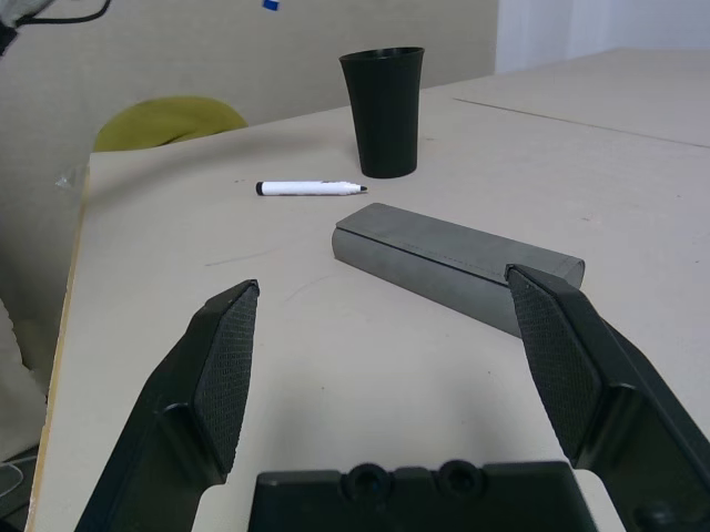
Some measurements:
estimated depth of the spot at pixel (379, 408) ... 8.0 in
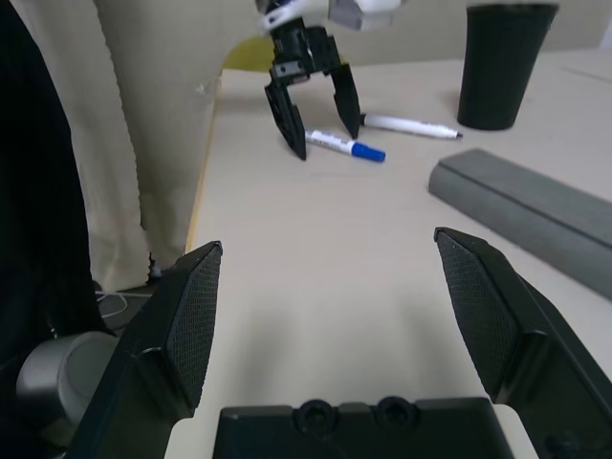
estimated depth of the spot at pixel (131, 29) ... 33.0 in
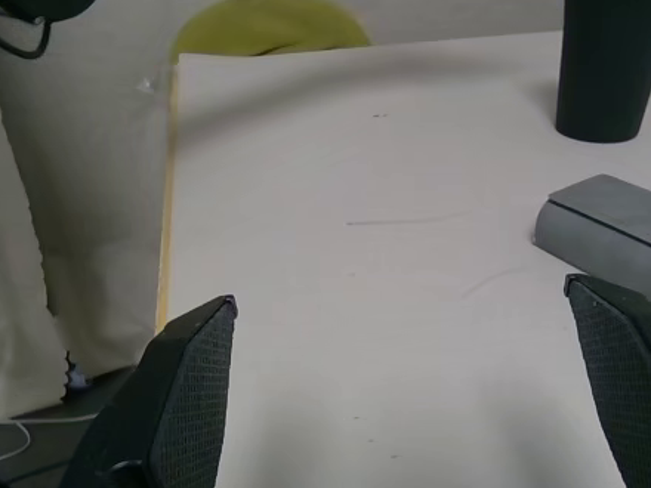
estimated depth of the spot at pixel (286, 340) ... 9.1 in
